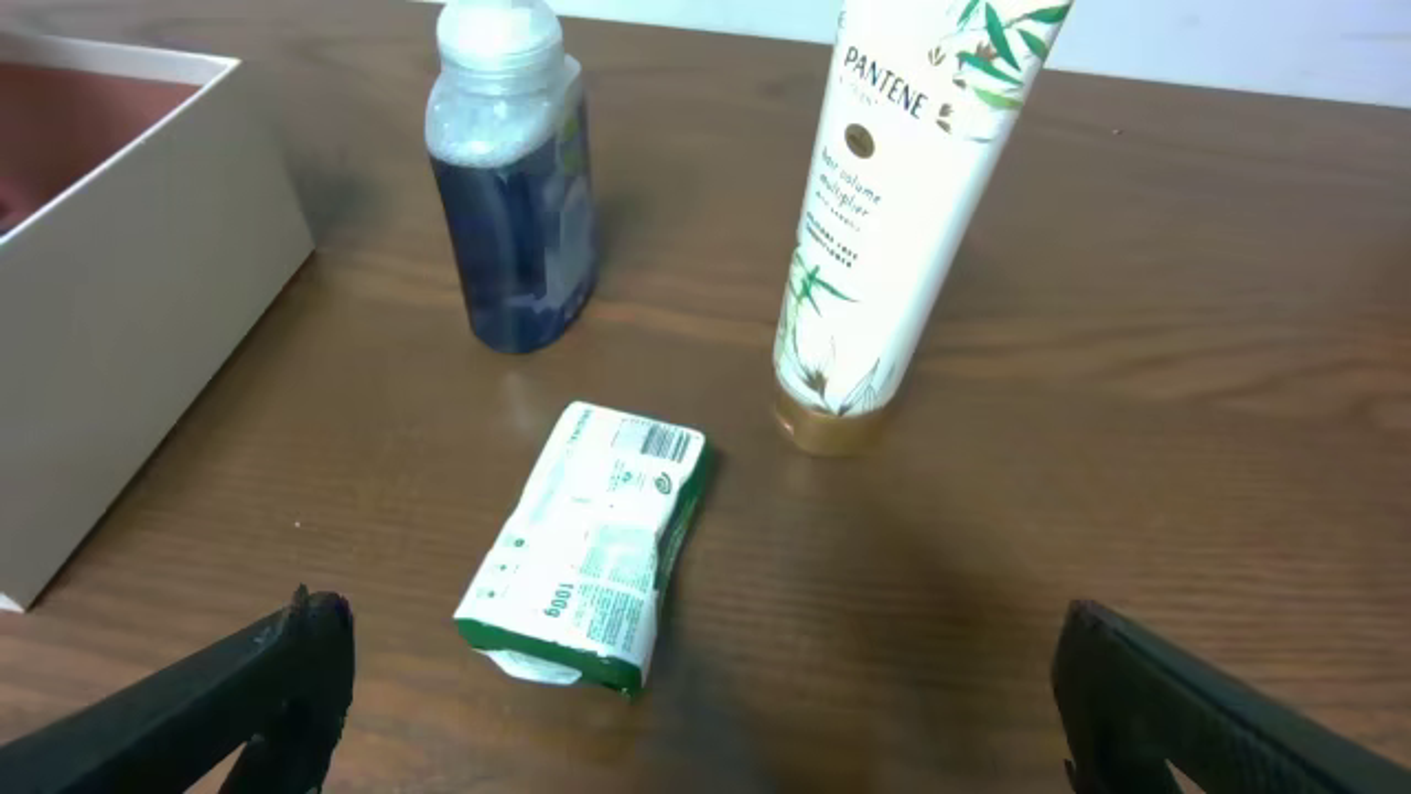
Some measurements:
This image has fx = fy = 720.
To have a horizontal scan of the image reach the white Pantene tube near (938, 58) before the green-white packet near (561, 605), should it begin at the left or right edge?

right

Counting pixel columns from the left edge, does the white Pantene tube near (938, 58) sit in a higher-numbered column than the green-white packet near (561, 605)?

yes

